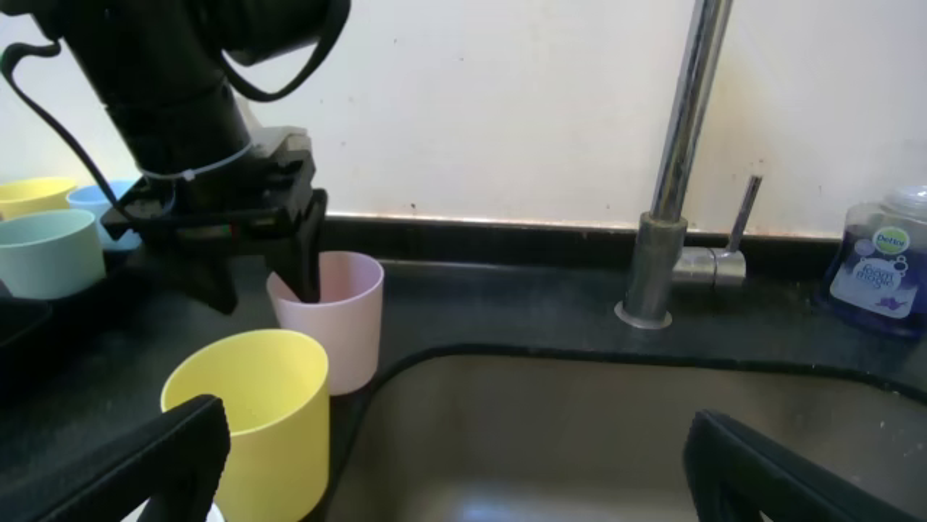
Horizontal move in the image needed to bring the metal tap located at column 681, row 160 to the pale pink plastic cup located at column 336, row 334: left.
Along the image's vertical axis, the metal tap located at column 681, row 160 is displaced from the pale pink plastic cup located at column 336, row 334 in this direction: up.
